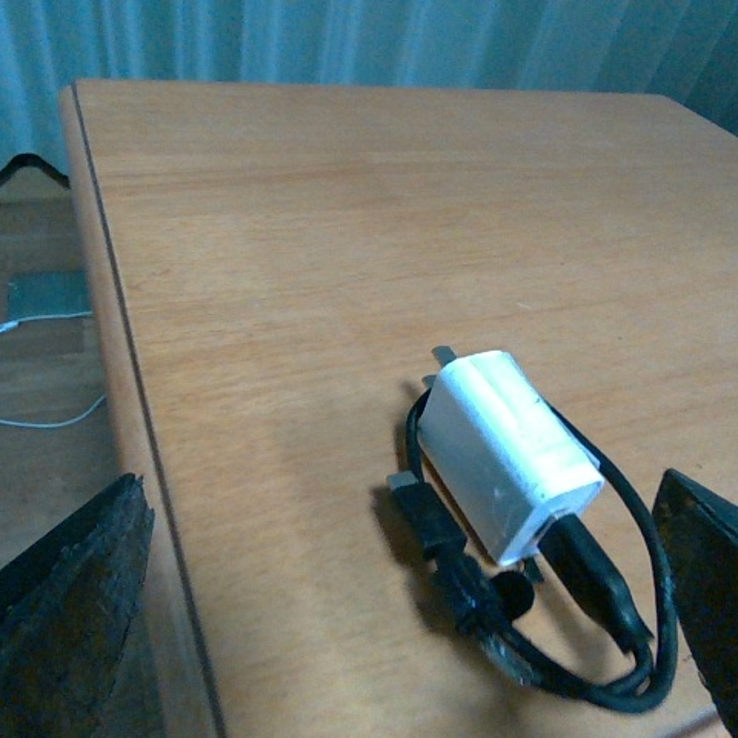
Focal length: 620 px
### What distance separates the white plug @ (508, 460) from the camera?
15.7 cm

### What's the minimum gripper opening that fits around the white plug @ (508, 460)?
5.0 cm

